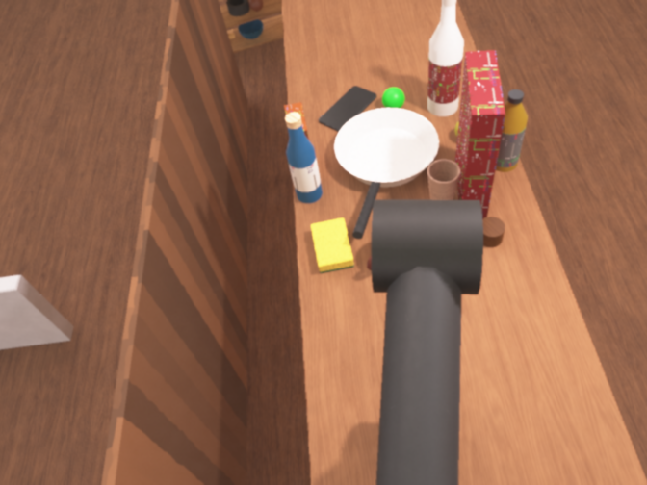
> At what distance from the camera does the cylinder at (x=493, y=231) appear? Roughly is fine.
~45in
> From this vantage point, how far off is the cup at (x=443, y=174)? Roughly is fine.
~48in
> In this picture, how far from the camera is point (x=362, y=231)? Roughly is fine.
~45in
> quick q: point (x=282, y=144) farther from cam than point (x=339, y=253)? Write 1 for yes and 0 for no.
1
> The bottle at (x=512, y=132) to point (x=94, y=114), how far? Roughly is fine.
~82in
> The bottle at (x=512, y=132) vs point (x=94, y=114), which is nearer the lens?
the bottle at (x=512, y=132)
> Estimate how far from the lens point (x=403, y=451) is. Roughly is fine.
~16in
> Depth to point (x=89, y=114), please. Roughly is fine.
~104in
